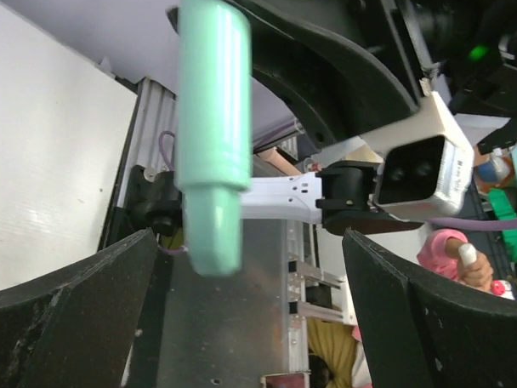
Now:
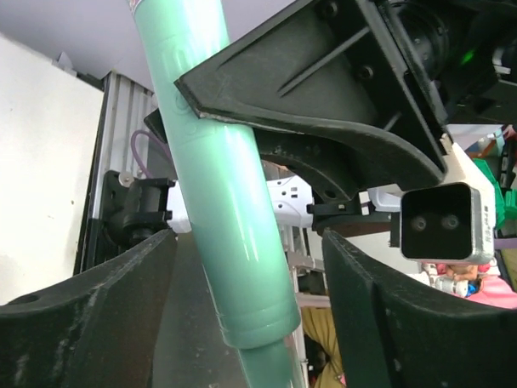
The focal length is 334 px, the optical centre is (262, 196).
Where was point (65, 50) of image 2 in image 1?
[107, 55]
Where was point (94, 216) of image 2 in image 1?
[119, 205]
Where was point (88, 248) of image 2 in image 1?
[110, 234]
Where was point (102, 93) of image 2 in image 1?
[135, 95]
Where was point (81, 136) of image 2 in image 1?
[113, 132]
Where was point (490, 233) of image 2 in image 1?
moved
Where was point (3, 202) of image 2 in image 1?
[42, 183]
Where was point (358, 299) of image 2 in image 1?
on the gripper
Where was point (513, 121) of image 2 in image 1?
moved
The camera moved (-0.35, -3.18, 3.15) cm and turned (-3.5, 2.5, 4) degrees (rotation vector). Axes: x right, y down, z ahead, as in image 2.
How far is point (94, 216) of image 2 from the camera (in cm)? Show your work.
Match in image 1: (119, 205)
Lens distortion: small
With the camera's turn undone = (119, 205) rotated by (3.5, -2.5, -4) degrees = (102, 195)
Shift in y = 195 - 216 = -21 px
Pixels from centre = 195 - 196 = -1 px
Depth = (focal length * move down - pixels from centre * move ahead) / shift = (334 * (-3.18) - (-1) * 3.15) / (-21) = (-1062.12 - (-3.15)) / (-21) = -1058.97 / (-21) = 50.4 cm
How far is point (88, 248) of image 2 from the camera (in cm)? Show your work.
Match in image 1: (110, 234)
Lens distortion: small
With the camera's turn undone = (110, 234) rotated by (3.5, -2.5, -4) degrees = (95, 225)
Shift in y = 225 - 248 = -23 px
Pixels from centre = 225 - 196 = 29 px
Depth = (focal length * move down - pixels from centre * move ahead) / shift = (334 * (-3.18) - 29 * 3.15) / (-23) = (-1062.12 - 91.35) / (-23) = -1153.47 / (-23) = 50.2 cm
